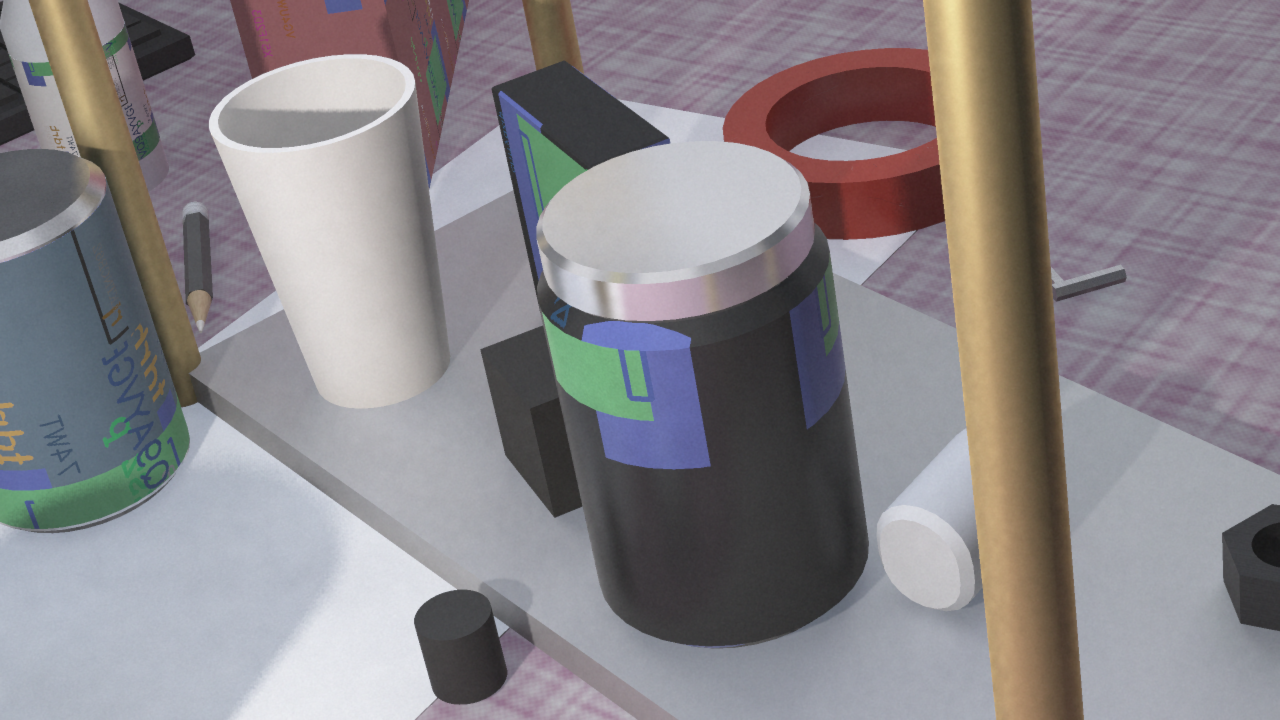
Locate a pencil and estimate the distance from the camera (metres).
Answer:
(197, 261), 0.880 metres

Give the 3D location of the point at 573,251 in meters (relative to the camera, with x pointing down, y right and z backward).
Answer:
(-0.028, -0.017, -0.580)

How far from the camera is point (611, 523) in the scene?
61.7cm

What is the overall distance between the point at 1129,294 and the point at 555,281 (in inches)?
10.51

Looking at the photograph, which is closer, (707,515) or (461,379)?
(707,515)

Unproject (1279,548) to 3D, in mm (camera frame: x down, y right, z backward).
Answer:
(51, 174, -617)

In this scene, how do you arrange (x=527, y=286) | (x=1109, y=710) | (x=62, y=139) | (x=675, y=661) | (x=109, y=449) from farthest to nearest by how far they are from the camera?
1. (x=62, y=139)
2. (x=527, y=286)
3. (x=109, y=449)
4. (x=675, y=661)
5. (x=1109, y=710)

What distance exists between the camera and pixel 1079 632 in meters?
0.614

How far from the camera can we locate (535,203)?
0.755 metres

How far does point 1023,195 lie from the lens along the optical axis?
0.393m

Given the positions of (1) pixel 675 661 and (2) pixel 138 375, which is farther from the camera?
(2) pixel 138 375

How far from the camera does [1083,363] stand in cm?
74.3

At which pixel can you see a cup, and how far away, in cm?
[343,220], 71.9 cm

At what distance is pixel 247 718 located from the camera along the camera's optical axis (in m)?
0.660

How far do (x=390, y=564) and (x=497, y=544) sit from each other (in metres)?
0.042

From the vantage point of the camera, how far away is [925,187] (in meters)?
0.823

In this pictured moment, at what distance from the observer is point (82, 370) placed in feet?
2.378

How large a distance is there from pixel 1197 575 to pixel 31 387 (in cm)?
36.4

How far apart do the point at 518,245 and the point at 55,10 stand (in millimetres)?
197
